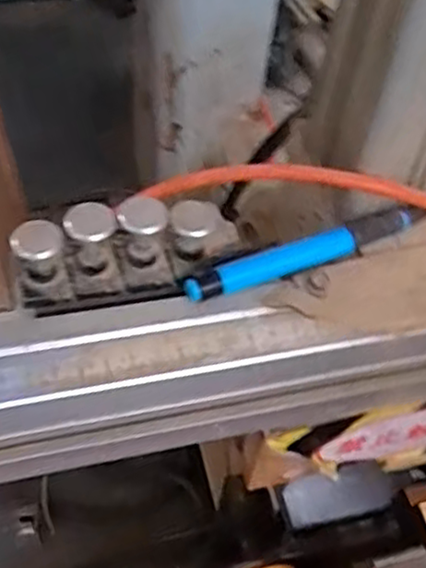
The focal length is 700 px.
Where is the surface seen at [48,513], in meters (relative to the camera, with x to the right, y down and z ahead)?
(-0.340, 0.476, 1.459)

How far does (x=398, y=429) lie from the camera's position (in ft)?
1.317

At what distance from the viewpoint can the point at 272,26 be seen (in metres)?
0.872

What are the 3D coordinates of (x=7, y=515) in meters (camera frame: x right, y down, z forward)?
(-0.419, 0.473, 1.441)

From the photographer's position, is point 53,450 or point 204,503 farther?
point 204,503

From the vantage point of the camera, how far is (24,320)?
0.937 feet

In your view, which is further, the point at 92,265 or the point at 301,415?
the point at 301,415

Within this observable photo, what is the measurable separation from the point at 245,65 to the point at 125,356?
0.695 m

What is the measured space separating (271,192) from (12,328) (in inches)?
8.83

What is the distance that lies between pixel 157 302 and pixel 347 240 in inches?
3.50

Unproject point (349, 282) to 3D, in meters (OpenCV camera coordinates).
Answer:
(0.060, -0.001, 0.304)

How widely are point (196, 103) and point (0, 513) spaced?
965 millimetres

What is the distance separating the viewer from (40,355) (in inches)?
10.95

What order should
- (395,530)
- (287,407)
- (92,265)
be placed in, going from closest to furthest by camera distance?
1. (92,265)
2. (287,407)
3. (395,530)

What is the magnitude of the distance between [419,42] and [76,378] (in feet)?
0.599

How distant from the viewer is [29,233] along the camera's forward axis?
0.283 meters

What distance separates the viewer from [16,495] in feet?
4.692

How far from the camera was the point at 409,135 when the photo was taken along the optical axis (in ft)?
0.969

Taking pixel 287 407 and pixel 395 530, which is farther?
pixel 395 530

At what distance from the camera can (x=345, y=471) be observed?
0.528 metres

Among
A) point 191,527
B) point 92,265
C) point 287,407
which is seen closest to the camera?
point 92,265

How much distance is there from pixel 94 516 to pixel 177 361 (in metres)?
1.449

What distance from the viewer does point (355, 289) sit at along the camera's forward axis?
11.94 inches
